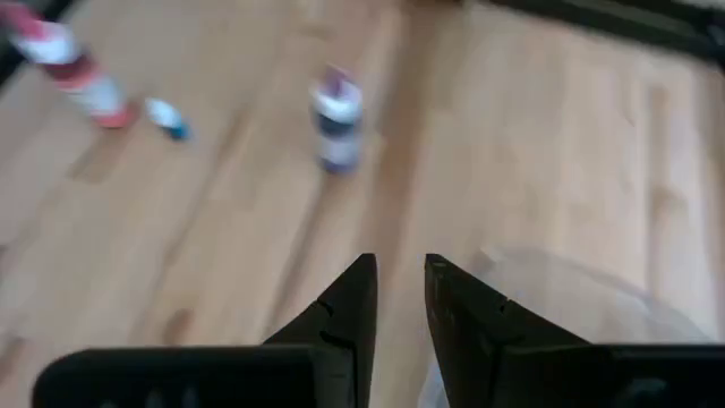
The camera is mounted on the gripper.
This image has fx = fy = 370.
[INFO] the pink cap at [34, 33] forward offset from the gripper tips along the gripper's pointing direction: 18.1 cm.
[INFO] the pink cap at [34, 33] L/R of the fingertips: Left.
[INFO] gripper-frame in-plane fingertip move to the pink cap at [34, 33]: 24.2 cm to the left, 7.8 cm up.
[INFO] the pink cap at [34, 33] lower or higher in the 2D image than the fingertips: Higher.
